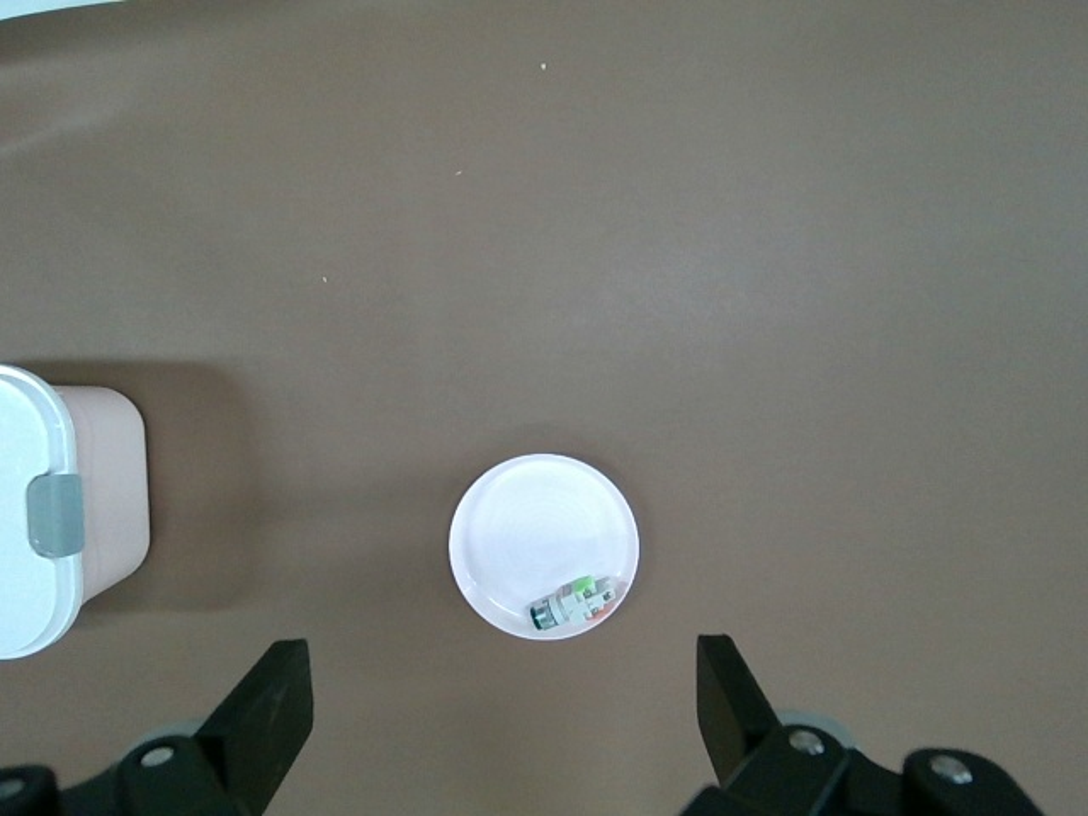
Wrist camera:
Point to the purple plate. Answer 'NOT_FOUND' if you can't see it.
NOT_FOUND
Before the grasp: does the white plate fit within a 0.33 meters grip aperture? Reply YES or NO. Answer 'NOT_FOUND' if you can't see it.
YES
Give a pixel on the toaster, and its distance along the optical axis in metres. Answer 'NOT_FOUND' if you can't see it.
NOT_FOUND
